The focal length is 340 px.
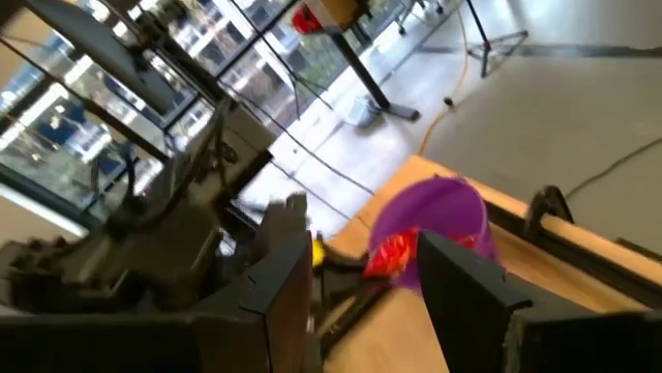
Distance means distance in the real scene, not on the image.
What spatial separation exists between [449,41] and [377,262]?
2.705m

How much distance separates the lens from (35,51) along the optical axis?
2536 mm

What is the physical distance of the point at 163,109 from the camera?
0.817 meters

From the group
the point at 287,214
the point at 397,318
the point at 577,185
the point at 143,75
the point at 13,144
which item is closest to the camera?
the point at 287,214

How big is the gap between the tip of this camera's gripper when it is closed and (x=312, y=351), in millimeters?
178

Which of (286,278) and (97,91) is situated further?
(97,91)

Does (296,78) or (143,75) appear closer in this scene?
(143,75)

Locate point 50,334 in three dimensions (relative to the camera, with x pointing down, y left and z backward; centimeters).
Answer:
(1.5, 3.0, -3.5)

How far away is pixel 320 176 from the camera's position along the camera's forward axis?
8.184ft

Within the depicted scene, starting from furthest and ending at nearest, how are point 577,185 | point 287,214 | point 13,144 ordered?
1. point 13,144
2. point 577,185
3. point 287,214

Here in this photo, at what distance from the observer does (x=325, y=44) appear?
10.812 ft

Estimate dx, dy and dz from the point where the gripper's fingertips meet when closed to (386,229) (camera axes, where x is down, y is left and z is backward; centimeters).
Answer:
(3.6, -5.2, -32.2)

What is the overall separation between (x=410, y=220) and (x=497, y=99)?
1.739 m

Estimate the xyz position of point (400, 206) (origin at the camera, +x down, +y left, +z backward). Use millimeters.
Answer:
(26, -85, -449)

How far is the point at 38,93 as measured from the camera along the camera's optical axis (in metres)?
2.638

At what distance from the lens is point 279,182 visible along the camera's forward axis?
2839 mm

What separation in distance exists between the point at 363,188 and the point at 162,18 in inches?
56.60

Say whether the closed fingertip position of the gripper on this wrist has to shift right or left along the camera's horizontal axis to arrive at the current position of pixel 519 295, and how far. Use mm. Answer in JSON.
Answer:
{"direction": "right", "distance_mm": 25}

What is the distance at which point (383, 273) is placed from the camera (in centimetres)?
32.5

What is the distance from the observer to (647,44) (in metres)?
1.528

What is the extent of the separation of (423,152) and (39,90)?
117.81 inches

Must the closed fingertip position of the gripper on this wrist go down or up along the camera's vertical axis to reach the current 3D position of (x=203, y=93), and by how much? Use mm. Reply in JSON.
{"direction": "up", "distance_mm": 333}

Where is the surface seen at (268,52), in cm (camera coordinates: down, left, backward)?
(-127.5, 65.5, -317.6)

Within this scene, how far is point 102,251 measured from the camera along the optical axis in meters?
0.231

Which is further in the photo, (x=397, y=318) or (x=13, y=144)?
(x=13, y=144)

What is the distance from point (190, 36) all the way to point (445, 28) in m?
2.215

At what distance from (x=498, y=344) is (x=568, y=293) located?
375 millimetres
